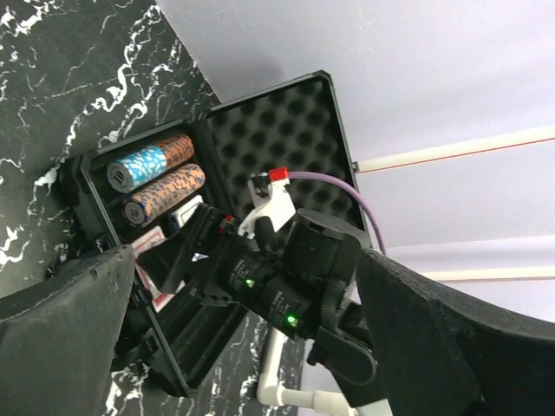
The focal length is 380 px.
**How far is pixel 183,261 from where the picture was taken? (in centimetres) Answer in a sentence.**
The depth of pixel 183,261 is 37.1 cm.

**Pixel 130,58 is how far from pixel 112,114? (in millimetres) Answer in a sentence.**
The straight-line distance between pixel 112,114 and pixel 130,58 is 100 mm.

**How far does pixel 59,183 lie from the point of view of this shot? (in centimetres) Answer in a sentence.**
The camera is separated from pixel 59,183 by 38.1 cm.

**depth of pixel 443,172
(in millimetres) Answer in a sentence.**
Seen from the camera, pixel 443,172 lies at a depth of 796 mm.

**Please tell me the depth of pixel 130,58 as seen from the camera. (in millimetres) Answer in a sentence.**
In this image, the depth of pixel 130,58 is roughly 505 mm.

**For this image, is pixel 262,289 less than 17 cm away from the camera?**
no

